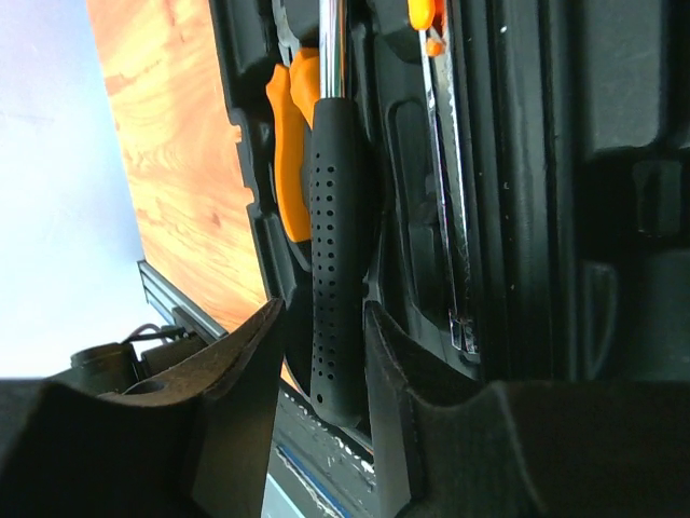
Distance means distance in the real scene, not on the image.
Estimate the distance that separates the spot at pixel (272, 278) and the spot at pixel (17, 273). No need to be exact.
Approximately 59 centimeters.
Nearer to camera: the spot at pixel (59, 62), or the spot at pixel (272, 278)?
The spot at pixel (272, 278).
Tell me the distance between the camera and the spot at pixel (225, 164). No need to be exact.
Approximately 31 centimeters.
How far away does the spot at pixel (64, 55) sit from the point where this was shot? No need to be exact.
Approximately 58 centimeters.
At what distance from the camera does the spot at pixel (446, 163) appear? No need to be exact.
Approximately 12 centimeters.
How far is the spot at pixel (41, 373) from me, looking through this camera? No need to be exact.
Approximately 66 centimeters.
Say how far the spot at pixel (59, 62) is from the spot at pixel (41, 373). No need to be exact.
Approximately 47 centimeters.
